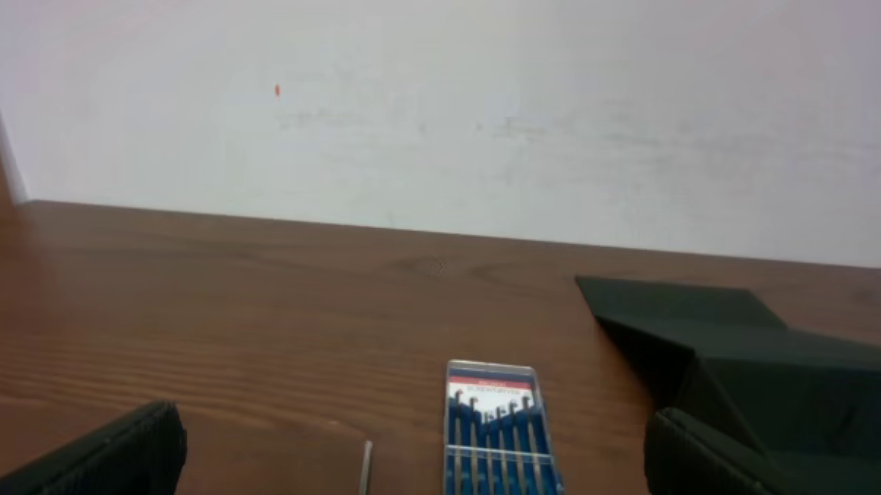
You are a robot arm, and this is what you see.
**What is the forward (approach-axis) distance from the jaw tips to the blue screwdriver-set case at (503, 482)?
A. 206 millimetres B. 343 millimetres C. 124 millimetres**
C.

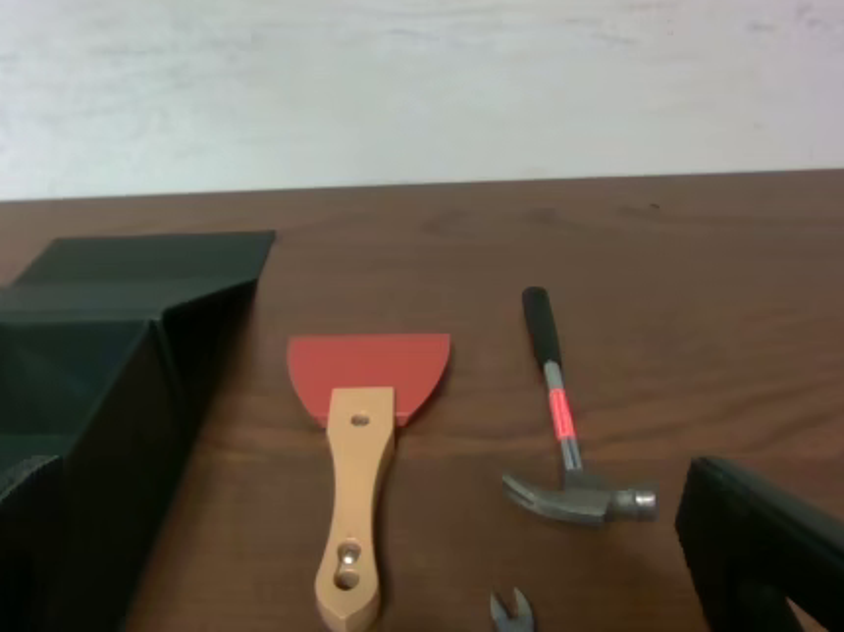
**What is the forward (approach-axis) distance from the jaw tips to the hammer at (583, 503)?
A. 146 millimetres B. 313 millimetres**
A.

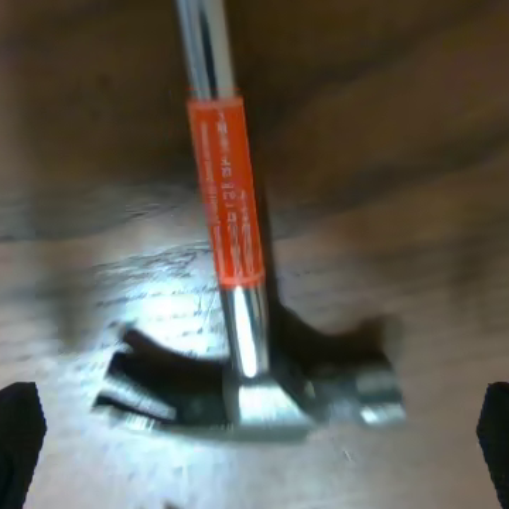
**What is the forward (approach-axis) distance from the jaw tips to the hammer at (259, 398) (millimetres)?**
7 millimetres.

